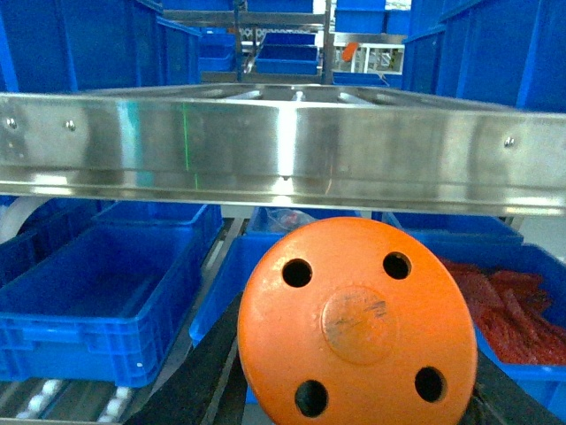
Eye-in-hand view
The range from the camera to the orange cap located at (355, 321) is 66 millimeters.
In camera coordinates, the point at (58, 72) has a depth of 439 millimeters.
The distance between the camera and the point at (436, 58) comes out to 834 millimeters.
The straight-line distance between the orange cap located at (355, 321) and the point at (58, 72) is 520 millimeters.
